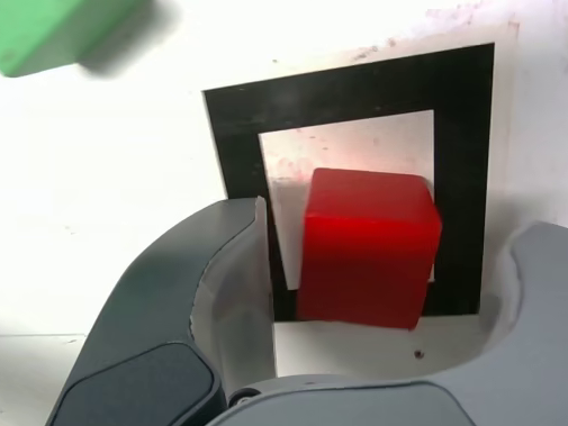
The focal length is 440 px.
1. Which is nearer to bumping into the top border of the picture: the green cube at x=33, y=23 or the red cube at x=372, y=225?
The green cube.
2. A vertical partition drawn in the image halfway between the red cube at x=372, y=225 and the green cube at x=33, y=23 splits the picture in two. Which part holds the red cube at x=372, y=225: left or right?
Right.
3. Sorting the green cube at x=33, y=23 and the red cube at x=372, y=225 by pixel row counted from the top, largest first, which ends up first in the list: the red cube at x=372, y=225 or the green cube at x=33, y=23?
The red cube.
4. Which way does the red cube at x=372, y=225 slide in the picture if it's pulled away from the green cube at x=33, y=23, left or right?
Right.
